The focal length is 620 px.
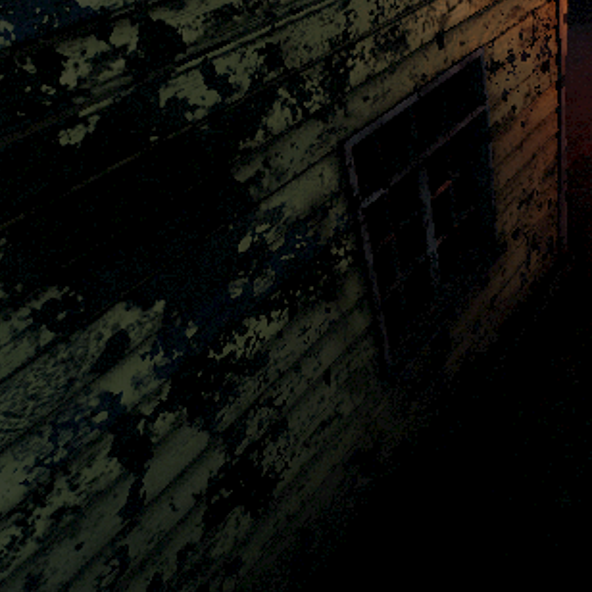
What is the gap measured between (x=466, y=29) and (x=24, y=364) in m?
2.90

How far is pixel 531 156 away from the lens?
449cm

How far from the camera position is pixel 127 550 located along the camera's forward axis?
8.38 feet

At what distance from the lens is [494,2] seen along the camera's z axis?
11.7ft

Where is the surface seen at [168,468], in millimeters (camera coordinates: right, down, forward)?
(-506, 668, 2585)

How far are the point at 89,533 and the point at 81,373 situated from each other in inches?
25.2

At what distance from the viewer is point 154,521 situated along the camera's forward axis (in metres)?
2.62

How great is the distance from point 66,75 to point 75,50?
8 centimetres

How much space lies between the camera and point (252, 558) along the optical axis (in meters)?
3.19

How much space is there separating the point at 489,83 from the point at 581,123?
23.2 ft

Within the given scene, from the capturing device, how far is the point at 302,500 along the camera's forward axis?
3383 mm

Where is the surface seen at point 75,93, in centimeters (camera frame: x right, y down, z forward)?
(-68, -63, 185)

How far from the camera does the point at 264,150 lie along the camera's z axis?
2.49 meters

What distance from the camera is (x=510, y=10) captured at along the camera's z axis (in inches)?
146

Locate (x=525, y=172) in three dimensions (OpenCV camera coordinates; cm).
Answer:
(174, -95, 451)

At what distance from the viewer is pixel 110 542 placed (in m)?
2.49

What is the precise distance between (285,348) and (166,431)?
2.25 ft
